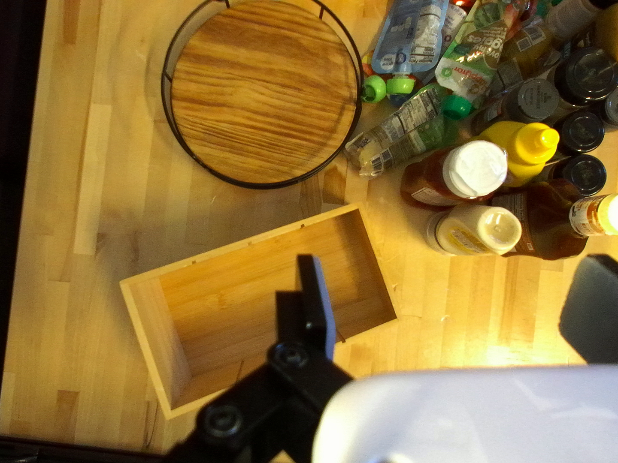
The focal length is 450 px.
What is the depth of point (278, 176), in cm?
55.2
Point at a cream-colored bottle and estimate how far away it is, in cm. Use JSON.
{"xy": [474, 230], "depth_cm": 44.0}
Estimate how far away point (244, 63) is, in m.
0.553
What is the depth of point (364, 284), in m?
0.558
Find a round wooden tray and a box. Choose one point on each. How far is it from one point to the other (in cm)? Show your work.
Round wooden tray: at (265, 76), depth ~ 55.2 cm
Box: at (202, 299), depth ~ 56.2 cm
Offset in the image plane ~ 28.6 cm
Depth offset = 56.2 - 55.2 = 1.0 cm
Total distance = sqrt(offset in the image plane**2 + depth offset**2) = sqrt(28.6**2 + 1.0**2) = 28.6 cm
